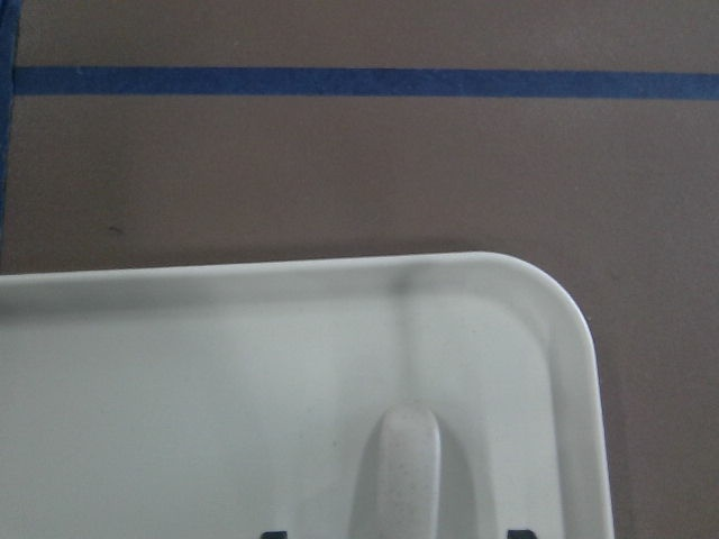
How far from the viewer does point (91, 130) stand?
0.170 m

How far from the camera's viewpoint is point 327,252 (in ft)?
0.555

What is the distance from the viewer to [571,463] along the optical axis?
0.161m

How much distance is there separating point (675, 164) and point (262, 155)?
0.141m

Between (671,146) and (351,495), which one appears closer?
(351,495)

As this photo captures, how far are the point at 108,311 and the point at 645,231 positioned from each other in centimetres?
17.6

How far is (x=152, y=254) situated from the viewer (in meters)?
0.166

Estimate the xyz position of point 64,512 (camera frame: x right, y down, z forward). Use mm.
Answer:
(-87, 71, 153)

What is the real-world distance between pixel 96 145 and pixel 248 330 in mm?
79

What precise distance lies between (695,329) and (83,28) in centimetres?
22.7

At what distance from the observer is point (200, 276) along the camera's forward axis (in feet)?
0.516

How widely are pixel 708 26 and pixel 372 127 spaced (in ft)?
0.420

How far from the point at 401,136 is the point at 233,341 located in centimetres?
8.7

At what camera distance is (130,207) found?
0.168 m

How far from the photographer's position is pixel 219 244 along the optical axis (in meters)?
0.168

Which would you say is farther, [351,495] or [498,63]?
[498,63]

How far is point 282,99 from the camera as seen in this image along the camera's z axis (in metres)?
0.175

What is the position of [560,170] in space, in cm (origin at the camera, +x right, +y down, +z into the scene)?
(6.8, -3.5, 17.7)

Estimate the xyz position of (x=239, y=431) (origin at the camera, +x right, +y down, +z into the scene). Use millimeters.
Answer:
(-37, 48, 159)

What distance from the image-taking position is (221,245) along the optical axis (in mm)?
168
